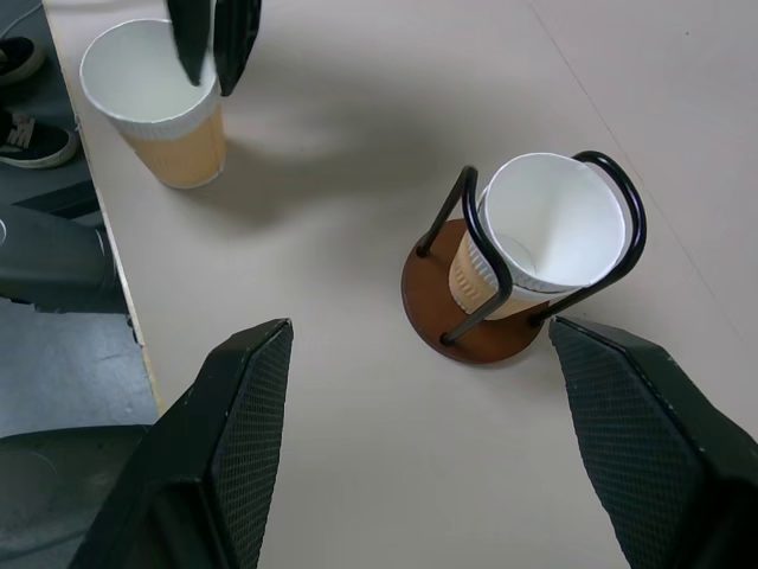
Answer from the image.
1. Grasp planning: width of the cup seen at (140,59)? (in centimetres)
6.6 centimetres
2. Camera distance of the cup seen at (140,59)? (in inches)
10.8 inches from the camera.
